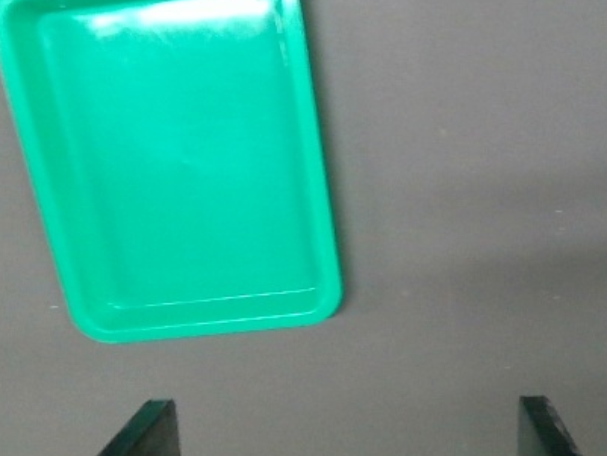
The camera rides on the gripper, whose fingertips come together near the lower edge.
[request] How far does the green tray at [164, 141] lie from the point of view of this shot, in m? Format: JSON
[reply] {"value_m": 0.544}
[request] Does the hand have to go higher or lower in its camera image to point at the green tray at [164, 141]? Format: JSON
[reply] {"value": "up"}
[request] On which side, left or right, of the fingers is the green tray at [164, 141]? Format: JSON
[reply] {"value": "left"}
